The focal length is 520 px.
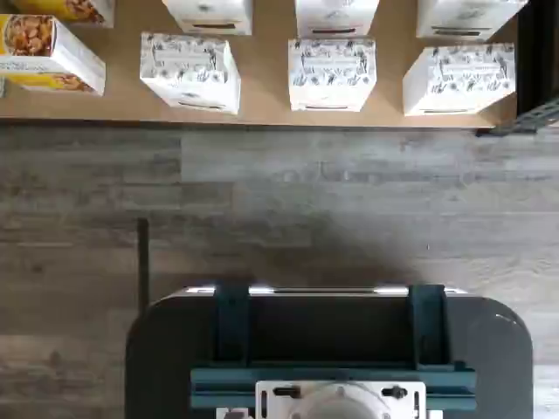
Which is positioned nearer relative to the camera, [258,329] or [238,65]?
[258,329]

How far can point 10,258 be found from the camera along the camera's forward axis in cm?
100.6

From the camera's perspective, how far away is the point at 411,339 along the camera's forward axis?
2.122 feet

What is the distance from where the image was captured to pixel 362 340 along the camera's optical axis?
648mm

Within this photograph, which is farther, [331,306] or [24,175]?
[24,175]

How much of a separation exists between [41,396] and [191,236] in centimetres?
41.5

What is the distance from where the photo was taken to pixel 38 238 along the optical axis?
1004 millimetres

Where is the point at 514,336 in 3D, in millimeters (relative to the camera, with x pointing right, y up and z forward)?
(279, -144, 653)

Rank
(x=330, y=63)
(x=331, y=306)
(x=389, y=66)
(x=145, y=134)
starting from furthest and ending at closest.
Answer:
(x=145, y=134) > (x=389, y=66) > (x=330, y=63) > (x=331, y=306)

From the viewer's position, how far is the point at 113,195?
100.0 centimetres

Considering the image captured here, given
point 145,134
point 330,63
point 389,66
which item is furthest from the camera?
point 145,134

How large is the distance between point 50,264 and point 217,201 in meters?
0.338

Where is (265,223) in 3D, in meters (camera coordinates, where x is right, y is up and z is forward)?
(-0.042, -0.009, 0.992)

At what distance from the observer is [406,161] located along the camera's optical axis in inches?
38.73

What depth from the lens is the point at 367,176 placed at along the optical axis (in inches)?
38.82

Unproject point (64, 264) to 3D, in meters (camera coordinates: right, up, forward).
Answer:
(-0.422, -0.087, 1.002)

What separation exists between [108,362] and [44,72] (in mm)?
530

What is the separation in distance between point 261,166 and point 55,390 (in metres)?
0.575

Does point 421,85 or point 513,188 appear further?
point 513,188

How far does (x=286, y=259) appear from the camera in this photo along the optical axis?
0.991 m

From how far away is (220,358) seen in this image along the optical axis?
0.645m

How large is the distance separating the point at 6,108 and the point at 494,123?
0.854 meters

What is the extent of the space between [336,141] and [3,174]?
634mm
